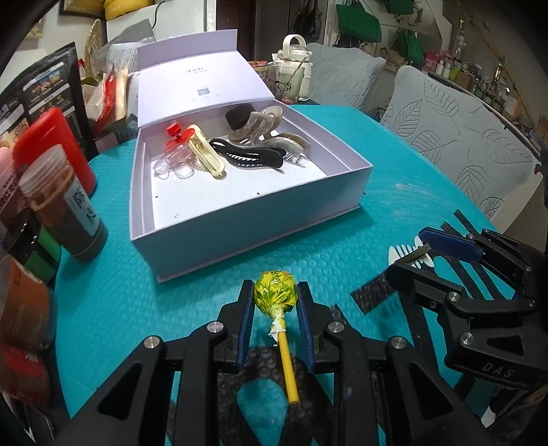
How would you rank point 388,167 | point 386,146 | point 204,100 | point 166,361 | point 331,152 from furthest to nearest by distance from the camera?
point 386,146
point 388,167
point 204,100
point 331,152
point 166,361

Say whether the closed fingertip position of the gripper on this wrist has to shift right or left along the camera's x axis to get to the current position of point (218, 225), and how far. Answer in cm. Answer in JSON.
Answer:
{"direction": "left", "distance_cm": 3.8}

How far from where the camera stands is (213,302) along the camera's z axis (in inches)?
6.04

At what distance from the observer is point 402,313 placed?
0.491ft

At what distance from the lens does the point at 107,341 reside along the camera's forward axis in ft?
0.388

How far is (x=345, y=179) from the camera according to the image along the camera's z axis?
17.7 centimetres

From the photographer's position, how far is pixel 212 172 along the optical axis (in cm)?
24.3

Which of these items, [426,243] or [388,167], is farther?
[388,167]

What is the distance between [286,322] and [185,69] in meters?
0.440

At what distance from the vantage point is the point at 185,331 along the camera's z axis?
5.36 inches

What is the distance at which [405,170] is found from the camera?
0.948ft

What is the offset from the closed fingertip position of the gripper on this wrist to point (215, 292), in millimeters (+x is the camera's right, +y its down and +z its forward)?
(-45, 13, 28)

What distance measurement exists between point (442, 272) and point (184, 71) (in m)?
0.510

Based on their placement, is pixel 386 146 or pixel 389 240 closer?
pixel 389 240

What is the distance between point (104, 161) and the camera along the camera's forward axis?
26.5cm

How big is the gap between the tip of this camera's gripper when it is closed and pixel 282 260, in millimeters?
51

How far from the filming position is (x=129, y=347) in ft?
0.395

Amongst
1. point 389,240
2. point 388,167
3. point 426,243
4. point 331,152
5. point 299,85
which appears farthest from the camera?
point 299,85

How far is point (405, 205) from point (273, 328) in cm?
24.2

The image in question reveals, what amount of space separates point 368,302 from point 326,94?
2.653 feet

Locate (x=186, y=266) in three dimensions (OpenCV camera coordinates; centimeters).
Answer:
(-7.1, 2.8, 16.2)

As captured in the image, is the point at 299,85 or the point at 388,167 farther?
the point at 299,85

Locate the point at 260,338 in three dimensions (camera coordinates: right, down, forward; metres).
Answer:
(-0.009, 0.076, 0.138)

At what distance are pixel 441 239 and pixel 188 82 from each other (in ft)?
1.356

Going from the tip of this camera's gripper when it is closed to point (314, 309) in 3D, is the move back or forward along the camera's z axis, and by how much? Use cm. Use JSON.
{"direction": "back", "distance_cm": 3.8}

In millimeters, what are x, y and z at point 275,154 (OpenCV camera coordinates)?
(3, -95, 246)

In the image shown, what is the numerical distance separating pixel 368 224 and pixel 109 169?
1.266 feet
